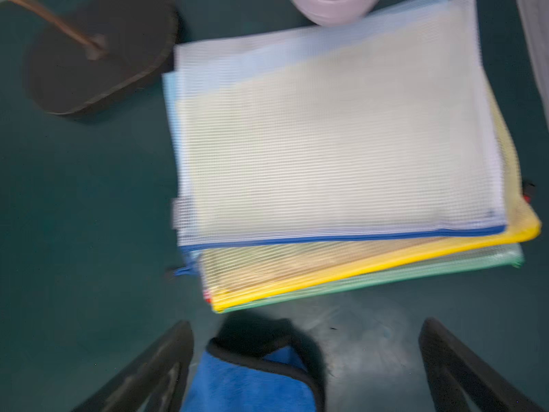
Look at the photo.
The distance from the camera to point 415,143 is 9.3 in.
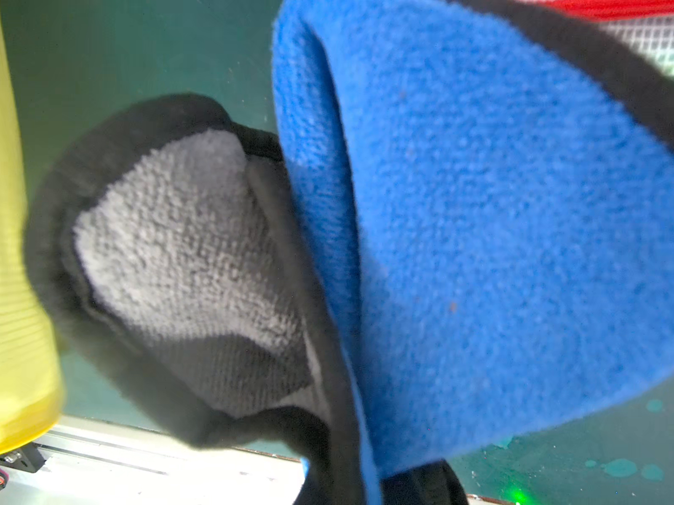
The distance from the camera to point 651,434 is 6.6 in.
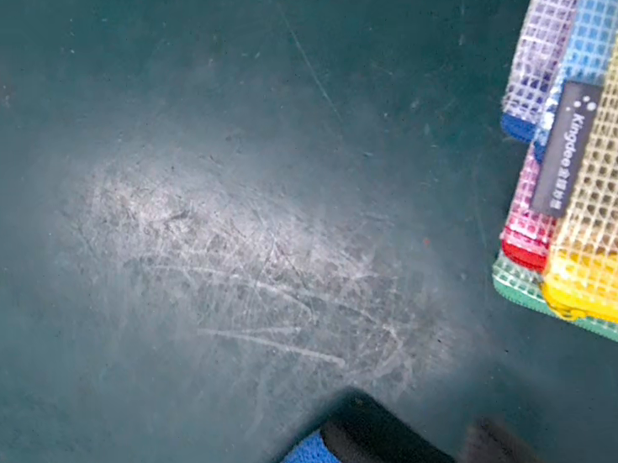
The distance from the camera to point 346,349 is 9.5 in.
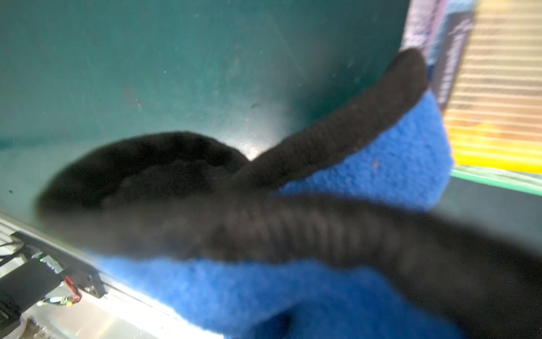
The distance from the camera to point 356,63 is 4.5 in.
